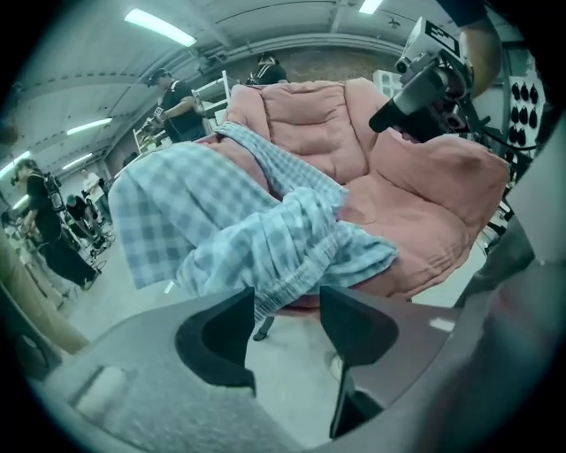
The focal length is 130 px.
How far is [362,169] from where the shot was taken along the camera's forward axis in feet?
1.32

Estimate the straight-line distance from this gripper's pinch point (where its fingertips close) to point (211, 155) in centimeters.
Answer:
17.7

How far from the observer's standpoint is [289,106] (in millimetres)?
428

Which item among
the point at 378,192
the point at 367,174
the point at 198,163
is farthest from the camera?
the point at 367,174

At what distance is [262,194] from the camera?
18.8 cm

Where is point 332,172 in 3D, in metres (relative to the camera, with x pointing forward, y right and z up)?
(0.430, 0.158, 0.177)

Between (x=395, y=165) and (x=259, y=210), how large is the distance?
15.20 inches

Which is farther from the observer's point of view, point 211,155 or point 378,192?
point 378,192

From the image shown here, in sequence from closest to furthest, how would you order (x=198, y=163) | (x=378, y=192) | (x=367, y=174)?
(x=198, y=163)
(x=378, y=192)
(x=367, y=174)

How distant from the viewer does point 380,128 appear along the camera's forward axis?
131 mm

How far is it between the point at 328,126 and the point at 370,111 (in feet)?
0.56

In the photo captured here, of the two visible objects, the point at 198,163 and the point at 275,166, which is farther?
the point at 275,166

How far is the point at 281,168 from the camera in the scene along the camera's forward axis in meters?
0.35

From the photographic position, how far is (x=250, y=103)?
0.38m

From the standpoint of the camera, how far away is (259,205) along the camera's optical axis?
0.597 feet

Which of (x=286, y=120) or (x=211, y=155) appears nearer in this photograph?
(x=211, y=155)

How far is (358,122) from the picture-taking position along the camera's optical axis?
40.5 cm

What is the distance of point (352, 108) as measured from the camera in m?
0.41

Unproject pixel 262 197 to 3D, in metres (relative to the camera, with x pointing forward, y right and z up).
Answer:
(0.187, -0.034, 0.037)

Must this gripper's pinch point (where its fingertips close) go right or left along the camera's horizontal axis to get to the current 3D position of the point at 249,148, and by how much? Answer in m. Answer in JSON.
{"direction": "left", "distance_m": 0.091}

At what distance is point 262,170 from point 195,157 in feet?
0.58

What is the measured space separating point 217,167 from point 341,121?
53.5 cm

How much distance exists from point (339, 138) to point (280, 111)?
0.826 ft

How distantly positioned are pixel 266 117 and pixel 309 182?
1.130 feet

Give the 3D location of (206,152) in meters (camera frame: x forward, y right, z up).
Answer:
(0.142, -0.100, 0.089)

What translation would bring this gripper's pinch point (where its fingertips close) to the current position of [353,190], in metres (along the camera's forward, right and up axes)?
(0.274, 0.200, 0.155)
